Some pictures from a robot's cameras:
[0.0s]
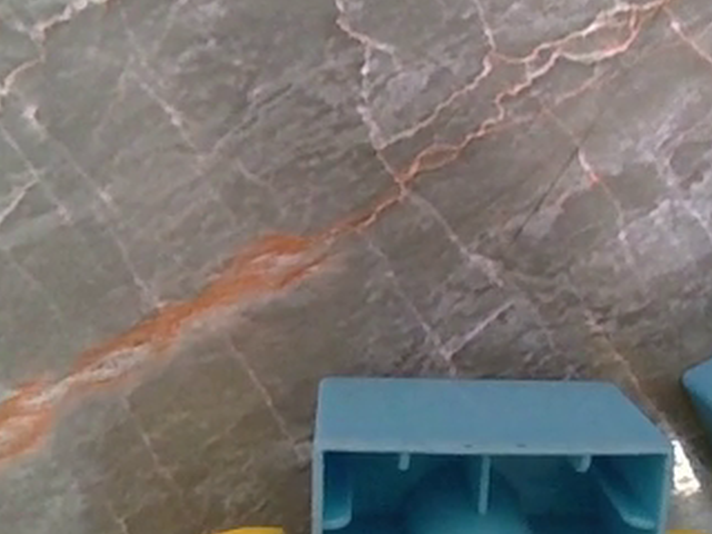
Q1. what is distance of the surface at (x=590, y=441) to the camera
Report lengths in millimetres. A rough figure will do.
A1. ~77 millimetres.

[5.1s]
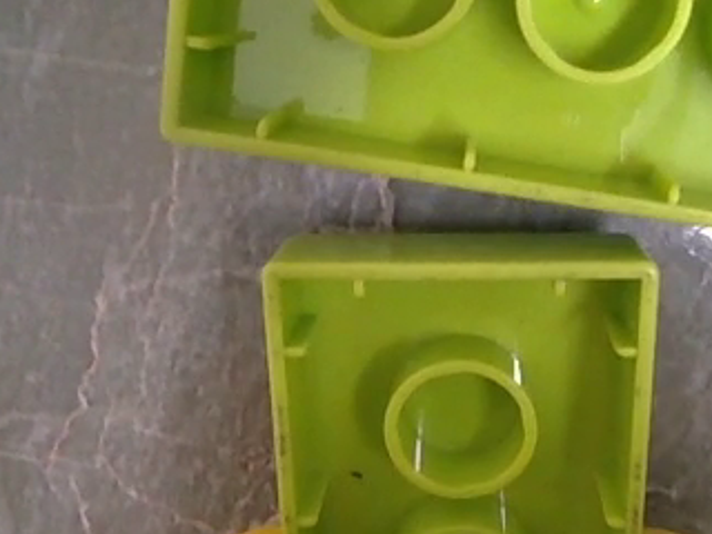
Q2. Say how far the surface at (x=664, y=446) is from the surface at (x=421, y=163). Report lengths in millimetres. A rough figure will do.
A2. ~41 millimetres.

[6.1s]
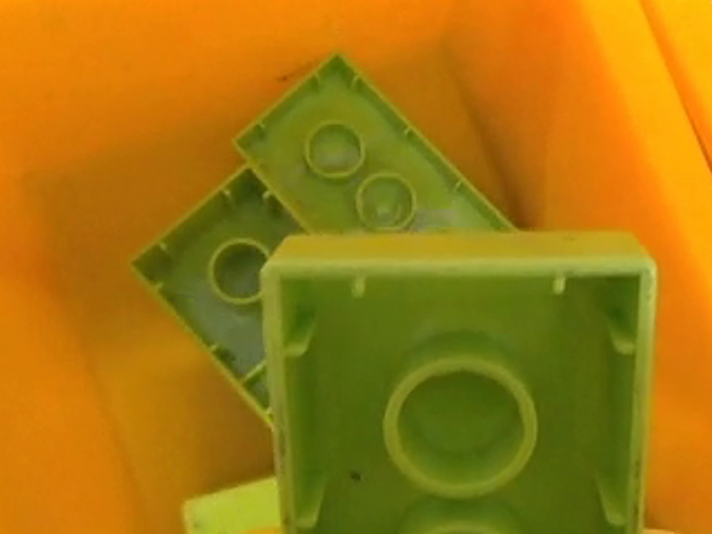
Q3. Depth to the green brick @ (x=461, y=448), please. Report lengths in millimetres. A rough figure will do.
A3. ~80 millimetres.

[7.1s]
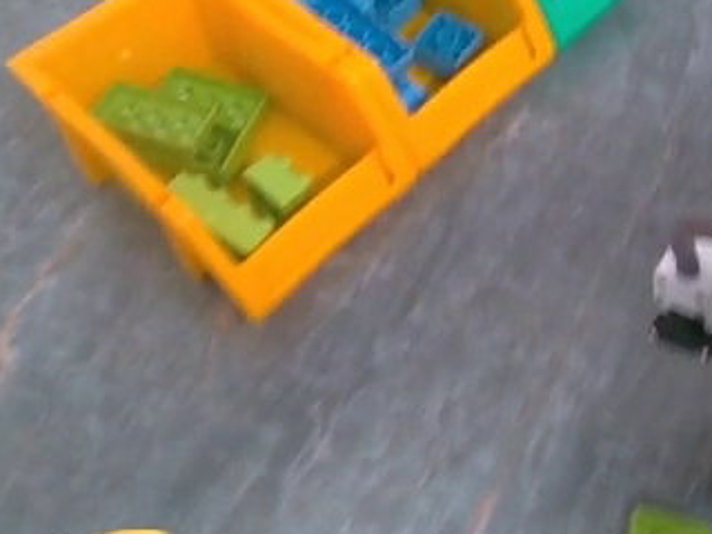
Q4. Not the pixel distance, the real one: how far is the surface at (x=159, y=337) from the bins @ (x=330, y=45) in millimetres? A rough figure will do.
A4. ~176 millimetres.

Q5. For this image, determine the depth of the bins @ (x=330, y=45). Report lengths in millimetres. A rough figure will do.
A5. ~457 millimetres.

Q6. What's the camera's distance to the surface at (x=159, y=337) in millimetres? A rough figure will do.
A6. ~471 millimetres.

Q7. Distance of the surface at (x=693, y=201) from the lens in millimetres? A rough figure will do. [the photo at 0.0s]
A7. ~95 millimetres.

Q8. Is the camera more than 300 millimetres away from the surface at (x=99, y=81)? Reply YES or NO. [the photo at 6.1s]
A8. NO.

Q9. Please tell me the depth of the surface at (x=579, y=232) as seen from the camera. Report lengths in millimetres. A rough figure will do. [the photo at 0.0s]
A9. ~95 millimetres.

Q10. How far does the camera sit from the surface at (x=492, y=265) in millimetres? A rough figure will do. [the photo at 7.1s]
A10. ~478 millimetres.

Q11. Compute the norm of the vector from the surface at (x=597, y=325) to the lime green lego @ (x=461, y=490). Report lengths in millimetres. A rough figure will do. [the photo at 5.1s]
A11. ~19 millimetres.

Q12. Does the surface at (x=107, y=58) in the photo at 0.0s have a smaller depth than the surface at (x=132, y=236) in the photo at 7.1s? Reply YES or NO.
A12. YES.

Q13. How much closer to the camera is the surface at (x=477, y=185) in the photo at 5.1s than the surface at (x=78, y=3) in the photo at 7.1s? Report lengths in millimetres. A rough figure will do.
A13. 527 millimetres.

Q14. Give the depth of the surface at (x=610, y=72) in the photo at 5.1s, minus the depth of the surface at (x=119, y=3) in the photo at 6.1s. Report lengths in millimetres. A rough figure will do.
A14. -75 millimetres.

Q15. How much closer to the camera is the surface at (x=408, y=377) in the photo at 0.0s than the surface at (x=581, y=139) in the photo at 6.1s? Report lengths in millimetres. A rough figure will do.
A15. 49 millimetres.

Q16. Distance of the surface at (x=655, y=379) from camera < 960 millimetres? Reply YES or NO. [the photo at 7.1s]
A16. YES.

